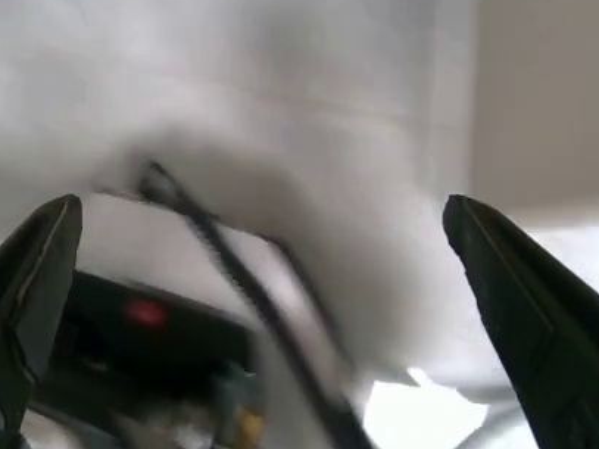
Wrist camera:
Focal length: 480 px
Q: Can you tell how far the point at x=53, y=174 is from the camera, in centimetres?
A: 81.9 cm
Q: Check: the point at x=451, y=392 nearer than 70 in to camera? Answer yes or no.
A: yes
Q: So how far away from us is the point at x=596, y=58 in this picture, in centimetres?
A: 67.3 cm
